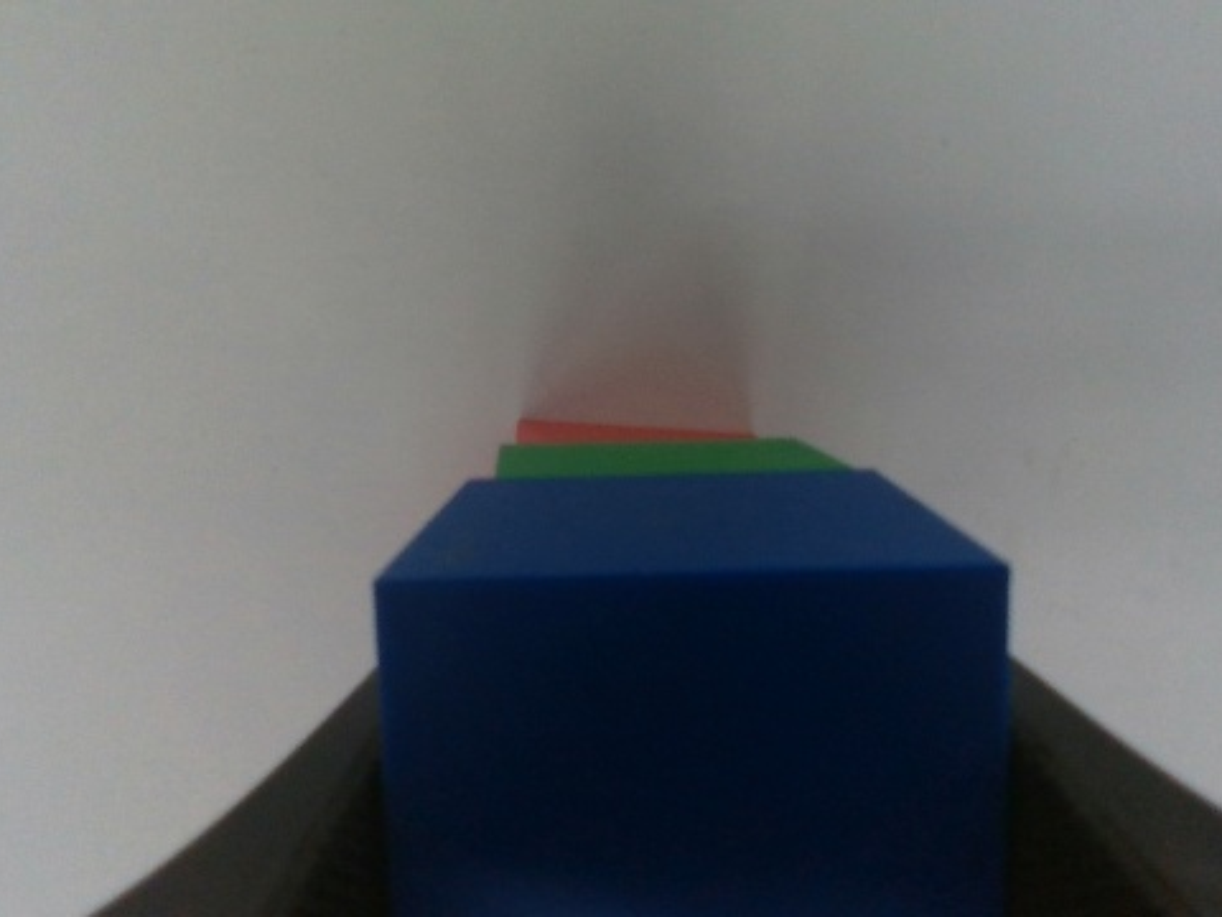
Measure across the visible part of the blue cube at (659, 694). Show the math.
Real span ≈ 5.2 cm
Edges: (383, 694), (1006, 694)
Span in pixels = 1006 − 383 = 623 px
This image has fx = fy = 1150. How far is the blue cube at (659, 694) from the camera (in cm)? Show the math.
Distance from the camera = focal length × real span ÷ span in pixels = 1150 × 5.2 ÷ 623 = 9.6 cm
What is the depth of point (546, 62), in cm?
23.1
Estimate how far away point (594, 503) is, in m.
0.131
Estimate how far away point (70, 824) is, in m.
0.250
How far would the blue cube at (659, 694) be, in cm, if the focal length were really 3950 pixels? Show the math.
Distance from the camera = focal length × real span ÷ span in pixels = 3950 × 5.2 ÷ 623 = 33.0 cm
